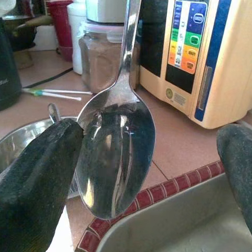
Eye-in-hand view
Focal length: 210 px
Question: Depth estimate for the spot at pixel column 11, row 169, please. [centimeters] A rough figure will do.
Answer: about 6 centimeters

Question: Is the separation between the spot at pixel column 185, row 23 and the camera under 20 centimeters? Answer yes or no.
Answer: no

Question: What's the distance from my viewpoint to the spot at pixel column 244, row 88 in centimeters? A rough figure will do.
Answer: about 32 centimeters

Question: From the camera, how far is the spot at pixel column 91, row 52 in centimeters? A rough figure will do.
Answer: about 43 centimeters

